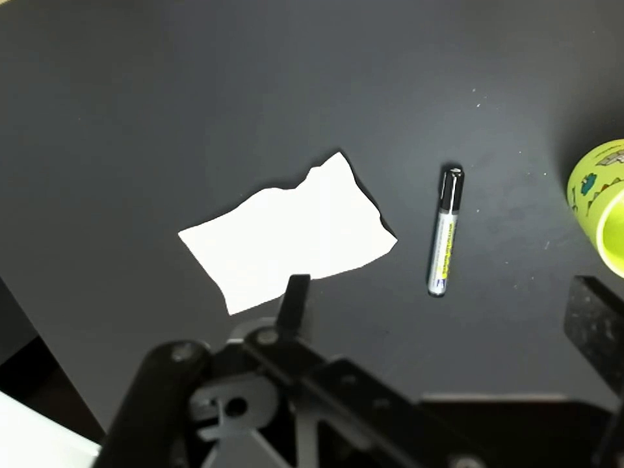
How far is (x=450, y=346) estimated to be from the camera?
1.643 feet

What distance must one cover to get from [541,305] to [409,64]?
26.7 centimetres

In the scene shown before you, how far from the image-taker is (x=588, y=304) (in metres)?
0.139

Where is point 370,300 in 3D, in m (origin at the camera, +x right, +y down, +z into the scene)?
(0.062, 0.070, 0.497)

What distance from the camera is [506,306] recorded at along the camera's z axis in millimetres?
466

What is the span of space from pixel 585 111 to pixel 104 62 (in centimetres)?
42.0

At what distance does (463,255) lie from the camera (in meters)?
0.452

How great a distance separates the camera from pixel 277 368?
10.4 cm

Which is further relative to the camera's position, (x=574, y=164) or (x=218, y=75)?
(x=218, y=75)

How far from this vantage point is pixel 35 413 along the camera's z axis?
36.86 inches

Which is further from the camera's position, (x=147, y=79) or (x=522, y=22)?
(x=147, y=79)

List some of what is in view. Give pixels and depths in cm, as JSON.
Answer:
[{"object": "crumpled white paper", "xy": [299, 234], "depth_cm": 48.0}]

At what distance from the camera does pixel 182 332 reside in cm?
57.2

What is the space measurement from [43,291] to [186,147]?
0.893 ft

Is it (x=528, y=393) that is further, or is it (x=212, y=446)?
(x=528, y=393)

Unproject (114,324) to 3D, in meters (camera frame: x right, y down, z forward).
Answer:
(-0.233, 0.108, 0.589)

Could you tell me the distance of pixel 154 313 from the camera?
0.567 m

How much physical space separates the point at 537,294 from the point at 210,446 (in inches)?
16.49
